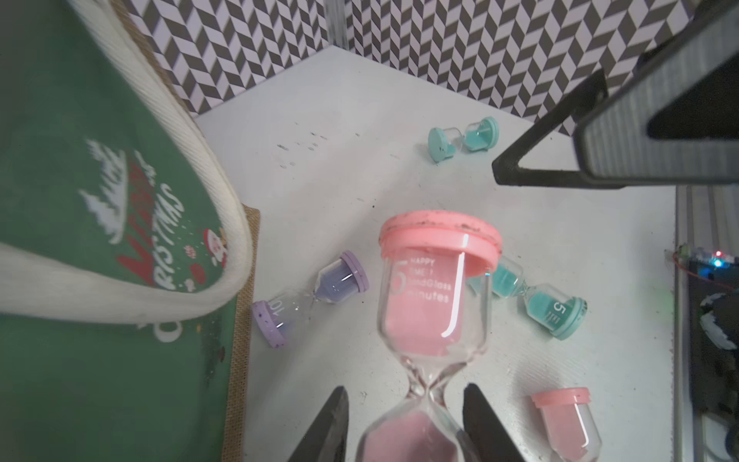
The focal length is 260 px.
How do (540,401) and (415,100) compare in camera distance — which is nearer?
(540,401)

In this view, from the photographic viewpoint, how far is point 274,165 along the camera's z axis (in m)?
0.378

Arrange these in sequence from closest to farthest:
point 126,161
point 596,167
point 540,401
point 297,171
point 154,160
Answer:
1. point 596,167
2. point 126,161
3. point 154,160
4. point 540,401
5. point 297,171

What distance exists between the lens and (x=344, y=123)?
441mm

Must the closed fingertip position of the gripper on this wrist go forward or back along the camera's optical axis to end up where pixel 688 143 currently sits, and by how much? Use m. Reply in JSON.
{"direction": "back", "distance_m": 0.033}

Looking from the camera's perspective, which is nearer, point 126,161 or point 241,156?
point 126,161

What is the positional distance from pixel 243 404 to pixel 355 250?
6.78 inches

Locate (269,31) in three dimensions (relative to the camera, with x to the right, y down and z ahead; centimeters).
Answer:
(-22.7, -38.9, 50.9)

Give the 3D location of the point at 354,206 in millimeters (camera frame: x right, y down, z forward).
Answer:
(-39, -43, 342)

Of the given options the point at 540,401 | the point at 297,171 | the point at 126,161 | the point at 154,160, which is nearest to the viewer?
the point at 126,161

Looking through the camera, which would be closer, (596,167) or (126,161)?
(596,167)

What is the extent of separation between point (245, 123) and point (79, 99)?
354 millimetres

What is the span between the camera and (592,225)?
1.129 feet

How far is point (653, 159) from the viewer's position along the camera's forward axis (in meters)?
0.065

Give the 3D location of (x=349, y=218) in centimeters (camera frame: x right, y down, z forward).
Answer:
(-4.4, -2.7, 33.1)

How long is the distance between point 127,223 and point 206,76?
0.457m

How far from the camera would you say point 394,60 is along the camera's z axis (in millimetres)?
635

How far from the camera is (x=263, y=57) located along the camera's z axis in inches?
20.48

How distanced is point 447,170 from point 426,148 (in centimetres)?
5.5

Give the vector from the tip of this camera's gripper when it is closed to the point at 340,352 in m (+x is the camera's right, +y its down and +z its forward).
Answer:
(-0.042, 0.049, 0.152)

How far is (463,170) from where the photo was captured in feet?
1.281

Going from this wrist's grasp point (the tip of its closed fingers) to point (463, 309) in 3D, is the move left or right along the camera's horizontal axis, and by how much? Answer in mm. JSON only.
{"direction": "right", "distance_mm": 25}

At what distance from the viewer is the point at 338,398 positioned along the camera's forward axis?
0.085 m

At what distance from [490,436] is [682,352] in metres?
0.342

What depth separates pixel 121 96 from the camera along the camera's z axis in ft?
0.459

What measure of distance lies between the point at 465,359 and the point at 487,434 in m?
0.019

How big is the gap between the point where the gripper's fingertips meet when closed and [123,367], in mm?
124
